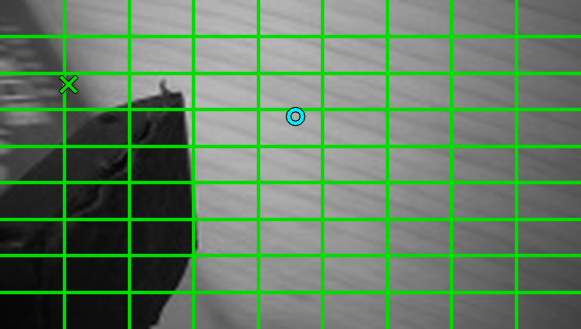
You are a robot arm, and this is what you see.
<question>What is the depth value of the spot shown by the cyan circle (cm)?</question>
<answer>Roughly 15.9 centimetres.</answer>
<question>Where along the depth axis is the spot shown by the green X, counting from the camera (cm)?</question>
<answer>The spot shown by the green X sits about 14.8 centimetres away.</answer>
